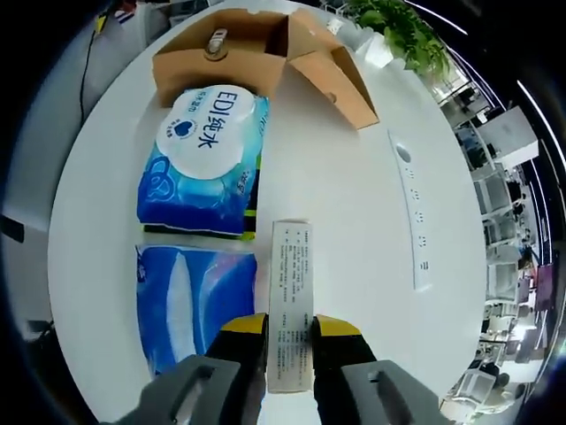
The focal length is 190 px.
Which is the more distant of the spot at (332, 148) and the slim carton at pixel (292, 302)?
The spot at (332, 148) is more distant.
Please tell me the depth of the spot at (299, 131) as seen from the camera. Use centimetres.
Maybe 22.4 cm.
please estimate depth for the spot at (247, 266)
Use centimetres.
The camera is 12.5 cm from the spot at (247, 266).
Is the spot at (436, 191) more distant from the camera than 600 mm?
no
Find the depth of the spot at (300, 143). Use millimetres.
It's 220 mm away.
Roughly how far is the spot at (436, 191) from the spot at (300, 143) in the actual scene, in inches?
It's about 13.0 in.
